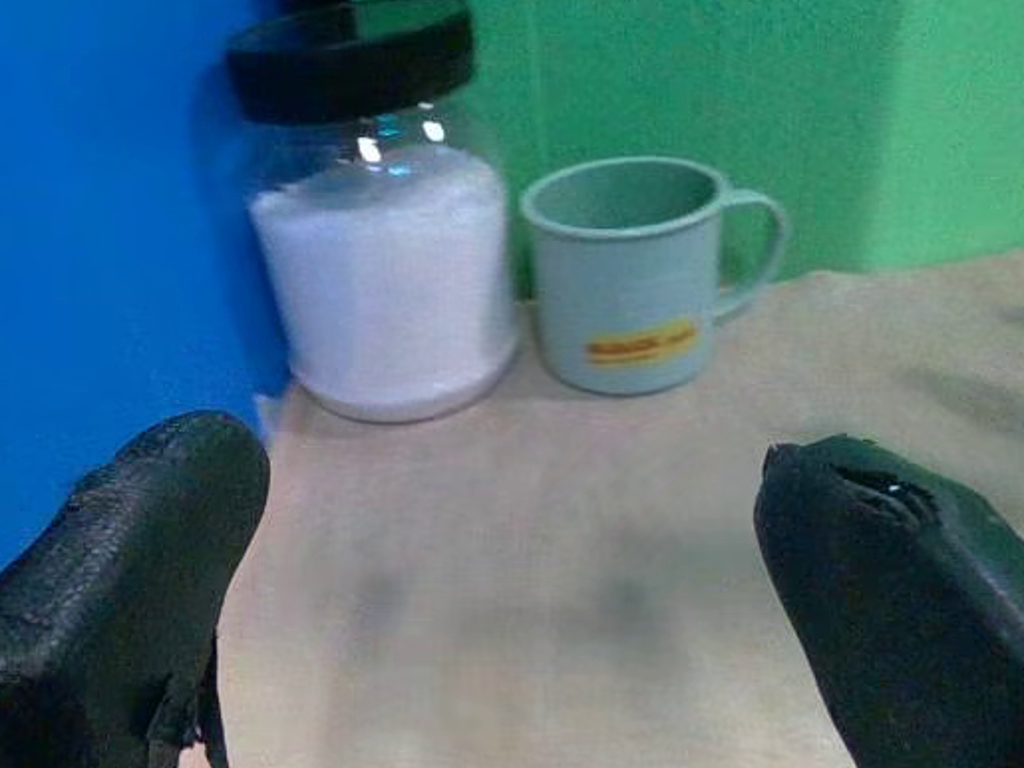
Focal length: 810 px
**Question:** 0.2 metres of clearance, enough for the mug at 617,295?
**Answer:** Yes

